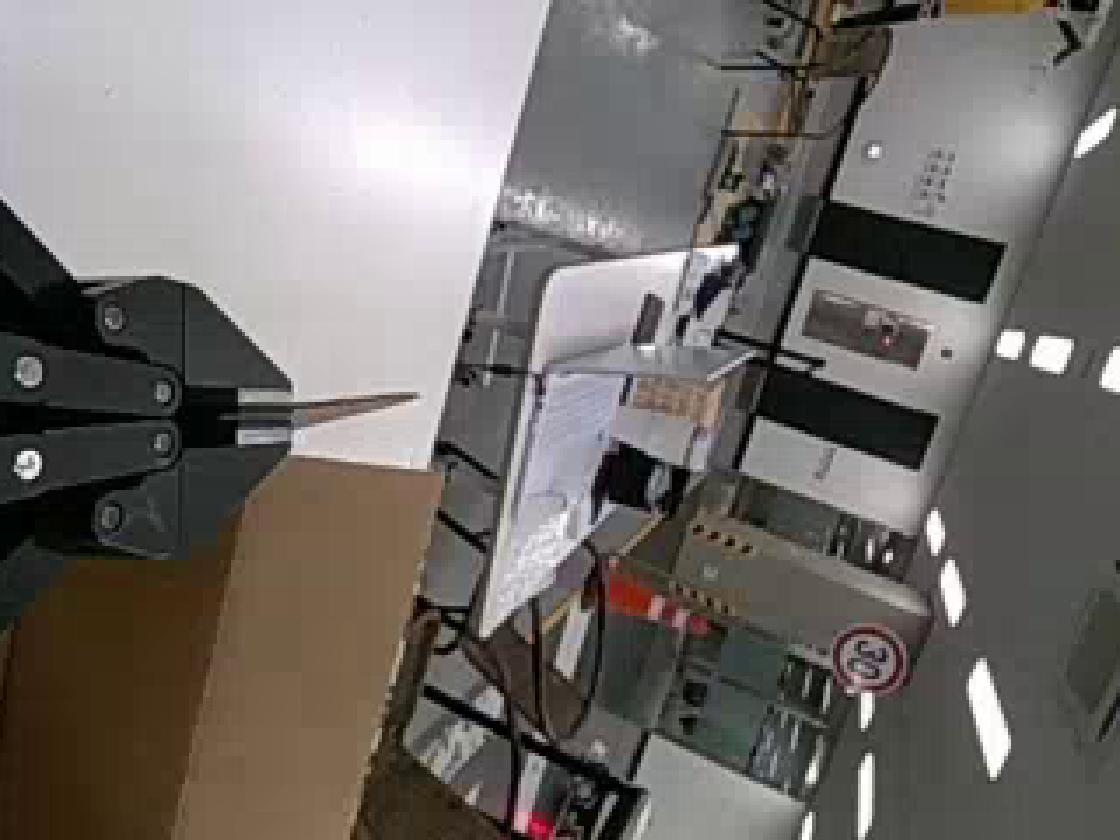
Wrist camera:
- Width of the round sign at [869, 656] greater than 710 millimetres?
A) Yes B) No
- B
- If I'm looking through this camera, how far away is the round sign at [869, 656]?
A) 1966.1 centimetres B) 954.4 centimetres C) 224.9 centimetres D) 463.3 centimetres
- D
